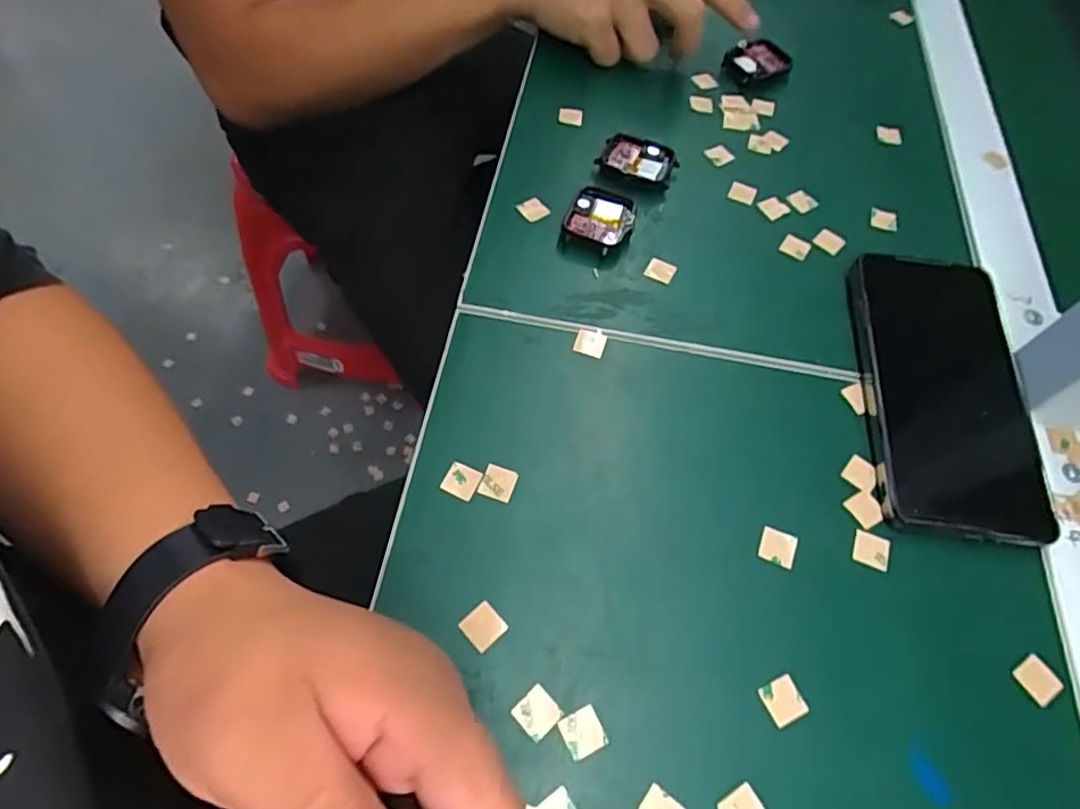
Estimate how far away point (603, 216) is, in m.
0.374
